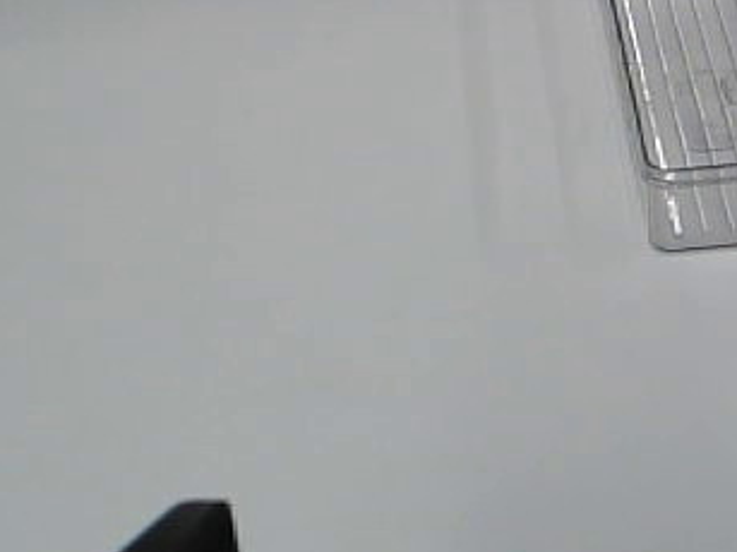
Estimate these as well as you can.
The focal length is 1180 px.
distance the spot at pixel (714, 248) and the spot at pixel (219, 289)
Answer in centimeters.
19.8
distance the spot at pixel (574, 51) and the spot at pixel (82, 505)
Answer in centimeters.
29.5
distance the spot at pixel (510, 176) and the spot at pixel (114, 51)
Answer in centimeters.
21.1
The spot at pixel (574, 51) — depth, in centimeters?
55.0
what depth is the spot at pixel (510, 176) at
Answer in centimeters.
50.3
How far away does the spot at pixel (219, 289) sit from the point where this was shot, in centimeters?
48.1
